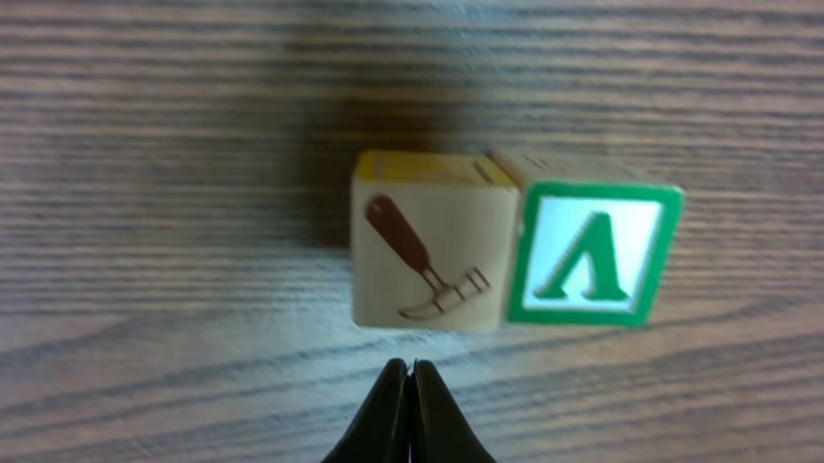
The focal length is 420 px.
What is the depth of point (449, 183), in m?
0.075
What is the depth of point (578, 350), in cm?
12.4
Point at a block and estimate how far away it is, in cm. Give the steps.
Position in the image: (433, 199)
Endpoints: (352, 237), (513, 245)
Size in pixels = √((513 - 352)² + (245 - 237)²) = 161 px
Physical size ≈ 2.9 cm
Depth = focal length × physical size / size in pixels = 420 × 2.9 / 161 = 7.6 cm
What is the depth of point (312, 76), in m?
0.094
